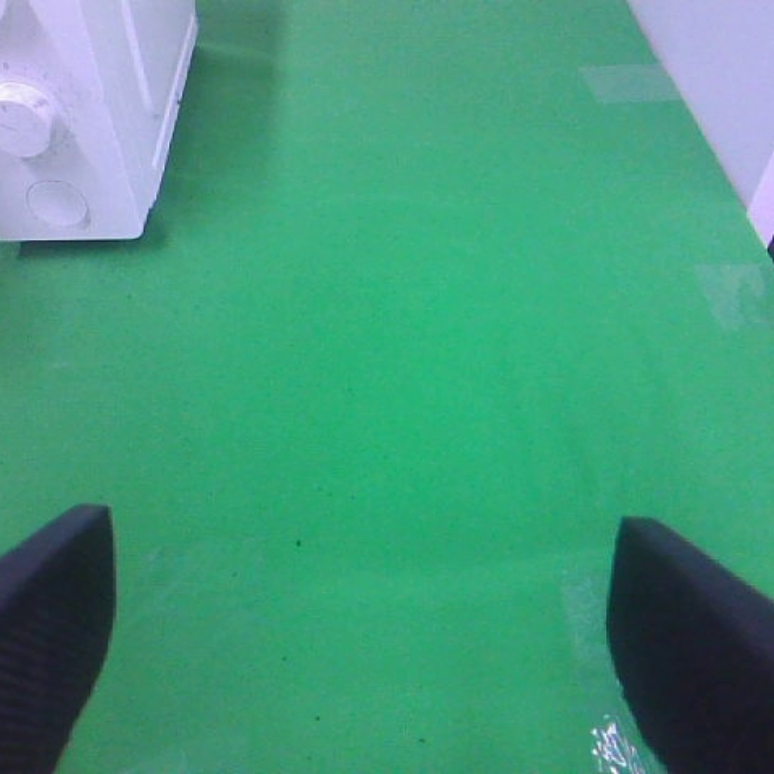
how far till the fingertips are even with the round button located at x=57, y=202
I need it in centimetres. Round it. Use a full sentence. Measured along the approach axis, the fingertips are short of the round button located at x=57, y=202 by 40 cm.
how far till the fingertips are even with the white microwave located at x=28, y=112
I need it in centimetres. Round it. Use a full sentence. Measured along the approach axis, the fingertips are short of the white microwave located at x=28, y=112 by 35 cm.
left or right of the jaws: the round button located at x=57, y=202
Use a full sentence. Relative to my fingers, the round button located at x=57, y=202 is on my left.
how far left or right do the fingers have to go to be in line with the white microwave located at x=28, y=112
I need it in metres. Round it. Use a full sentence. Measured left/right from the fingertips, the white microwave located at x=28, y=112 sits 0.17 m to the left.
